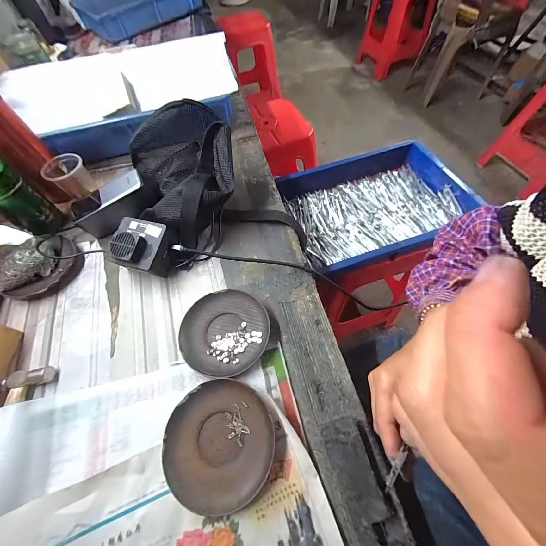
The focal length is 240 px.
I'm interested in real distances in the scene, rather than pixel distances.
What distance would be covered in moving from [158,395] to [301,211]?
461 mm

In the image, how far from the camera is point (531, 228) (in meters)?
0.256

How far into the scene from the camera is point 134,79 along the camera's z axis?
543 millimetres

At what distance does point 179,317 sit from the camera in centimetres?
35.4

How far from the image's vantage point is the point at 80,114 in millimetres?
555

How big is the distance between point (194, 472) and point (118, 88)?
2.403ft

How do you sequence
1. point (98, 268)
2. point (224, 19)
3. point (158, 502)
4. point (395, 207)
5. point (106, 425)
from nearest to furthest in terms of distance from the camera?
point (158, 502)
point (106, 425)
point (98, 268)
point (395, 207)
point (224, 19)

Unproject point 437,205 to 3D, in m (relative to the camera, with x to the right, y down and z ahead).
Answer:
(0.390, -0.160, 0.577)

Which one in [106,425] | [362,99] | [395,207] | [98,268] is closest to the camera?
[106,425]

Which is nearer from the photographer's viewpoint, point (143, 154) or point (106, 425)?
point (106, 425)

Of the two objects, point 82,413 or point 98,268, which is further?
point 98,268

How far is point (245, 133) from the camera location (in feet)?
1.807

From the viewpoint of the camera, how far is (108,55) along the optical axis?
19.35 inches

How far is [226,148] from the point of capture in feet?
1.316

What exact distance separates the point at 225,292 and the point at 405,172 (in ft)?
1.949

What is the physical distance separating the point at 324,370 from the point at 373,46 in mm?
2375

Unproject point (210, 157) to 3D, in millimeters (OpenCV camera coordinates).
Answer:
(-108, -200, 422)

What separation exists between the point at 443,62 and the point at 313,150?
4.131ft

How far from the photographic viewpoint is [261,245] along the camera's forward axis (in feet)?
1.329

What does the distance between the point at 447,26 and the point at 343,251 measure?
191.9 centimetres

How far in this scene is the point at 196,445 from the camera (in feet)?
0.874

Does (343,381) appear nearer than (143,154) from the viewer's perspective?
Yes

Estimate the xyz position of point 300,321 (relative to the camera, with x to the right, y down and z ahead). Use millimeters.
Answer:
(37, 68, 339)
